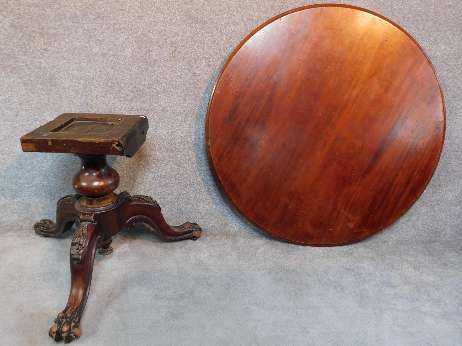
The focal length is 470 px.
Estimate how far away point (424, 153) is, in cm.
199.5
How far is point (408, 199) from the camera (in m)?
2.04
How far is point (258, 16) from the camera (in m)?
2.03
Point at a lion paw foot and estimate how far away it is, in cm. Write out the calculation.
Position in the image: (65, 327)
Edges: (56, 342), (74, 312)
Size in the image = sqrt((74 - 56)^2 + (342 - 312)^2) = 35 px
True size ≈ 11.9 cm
Distance from the camera = focal length * true size / size in the image = 470 * 11.9 / 35 = 159.8 cm
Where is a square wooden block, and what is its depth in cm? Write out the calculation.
Position in the image: (89, 134)
Edges: (21, 138), (146, 131)
Size in the image = sqrt((146 - 21)^2 + (138 - 131)^2) = 125 px
True size ≈ 45.1 cm
Distance from the camera = focal length * true size / size in the image = 470 * 45.1 / 125 = 169.6 cm
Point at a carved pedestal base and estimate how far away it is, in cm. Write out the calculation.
Position in the image: (100, 237)
Edges: (49, 333), (139, 196)
Size in the image = sqrt((139 - 49)^2 + (333 - 196)^2) = 164 px
True size ≈ 65.9 cm
Distance from the camera = focal length * true size / size in the image = 470 * 65.9 / 164 = 188.9 cm
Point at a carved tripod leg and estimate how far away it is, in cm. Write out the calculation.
Position in the image: (78, 280)
Edges: (64, 341), (95, 216)
Size in the image = sqrt((95 - 64)^2 + (341 - 216)^2) = 129 px
True size ≈ 47.2 cm
Distance from the camera = focal length * true size / size in the image = 470 * 47.2 / 129 = 172.0 cm
